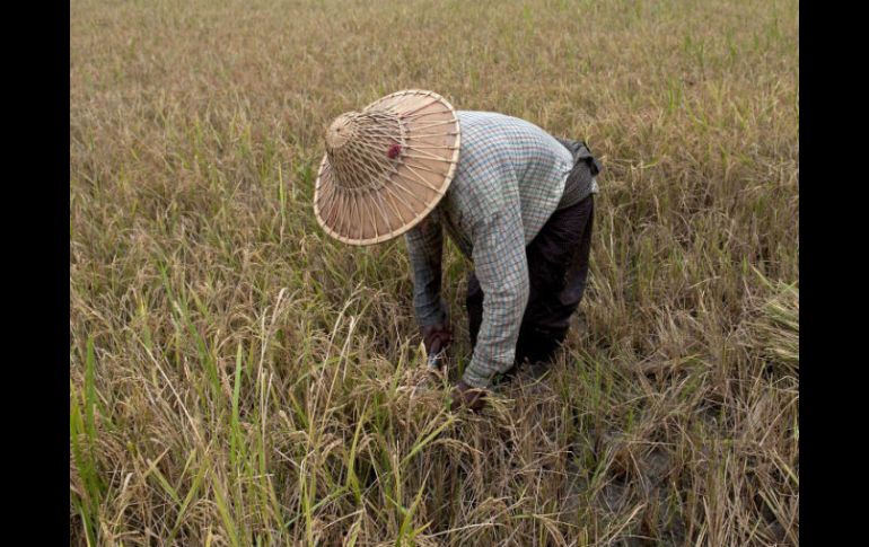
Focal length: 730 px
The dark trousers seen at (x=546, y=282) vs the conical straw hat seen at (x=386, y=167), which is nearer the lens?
conical straw hat
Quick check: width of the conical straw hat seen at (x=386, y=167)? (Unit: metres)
0.43
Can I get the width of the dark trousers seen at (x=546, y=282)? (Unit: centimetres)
34
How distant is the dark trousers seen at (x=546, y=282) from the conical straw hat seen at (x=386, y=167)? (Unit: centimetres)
72
